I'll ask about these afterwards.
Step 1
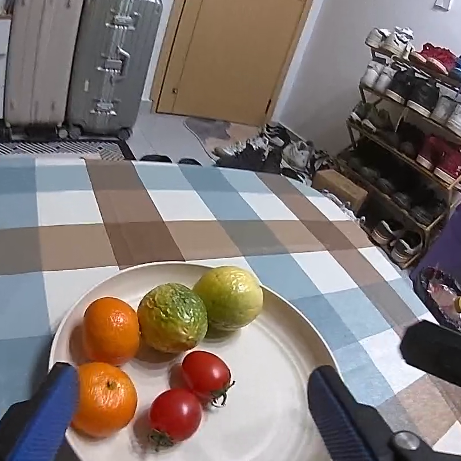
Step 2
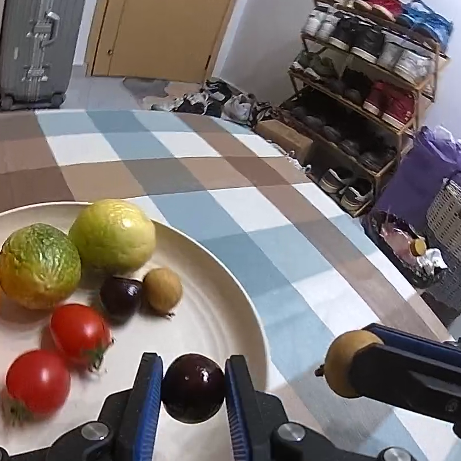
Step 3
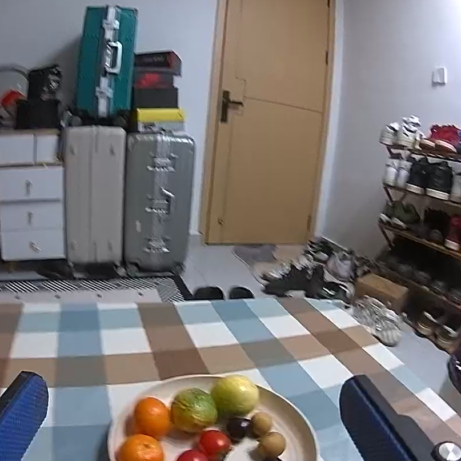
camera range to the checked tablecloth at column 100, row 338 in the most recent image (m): 0.497
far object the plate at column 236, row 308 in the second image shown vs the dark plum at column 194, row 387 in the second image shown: plate
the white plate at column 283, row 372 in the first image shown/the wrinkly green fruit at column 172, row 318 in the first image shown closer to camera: wrinkly green fruit
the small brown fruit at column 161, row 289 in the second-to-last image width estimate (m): 0.024
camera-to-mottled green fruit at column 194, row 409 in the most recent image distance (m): 0.319
